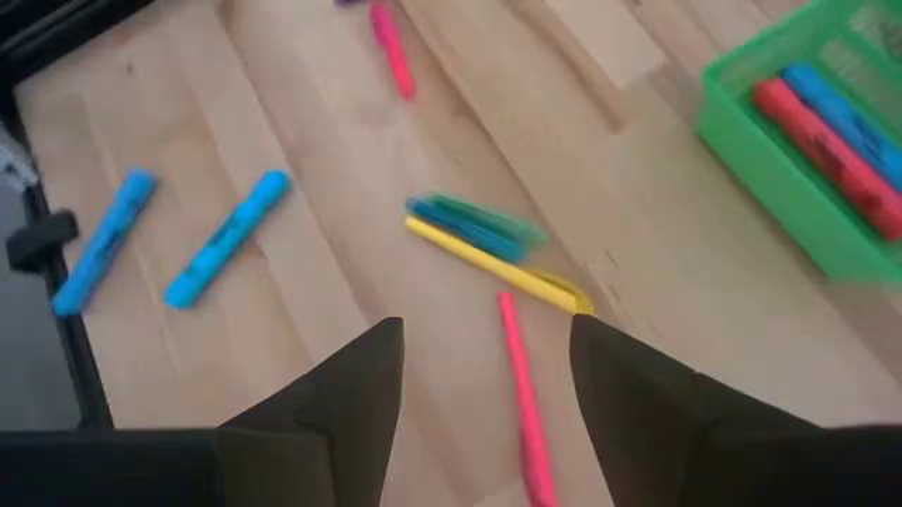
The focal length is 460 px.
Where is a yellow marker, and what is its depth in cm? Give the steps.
Position in the image: (517, 276)
Edges: (406, 220), (590, 312)
Apparent size = √((590 - 406)² + (312 - 220)²) = 206 px
Physical size ≈ 13.5 cm
Distance = focal length × physical size / apparent size = 460 × 13.5 / 206 = 30.1 cm
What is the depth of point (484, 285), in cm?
30.2
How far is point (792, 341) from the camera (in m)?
0.265
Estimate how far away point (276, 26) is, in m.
0.382
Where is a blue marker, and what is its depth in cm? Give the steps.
Position in the image: (192, 280)
Edges: (171, 305), (283, 175)
Apparent size = √((283 - 171)² + (305 - 175)²) = 172 px
Physical size ≈ 12.1 cm
Distance = focal length × physical size / apparent size = 460 × 12.1 / 172 = 32.4 cm
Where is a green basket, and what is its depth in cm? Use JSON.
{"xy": [840, 34], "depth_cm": 27.3}
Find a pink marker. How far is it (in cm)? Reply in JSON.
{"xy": [533, 452], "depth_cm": 26.7}
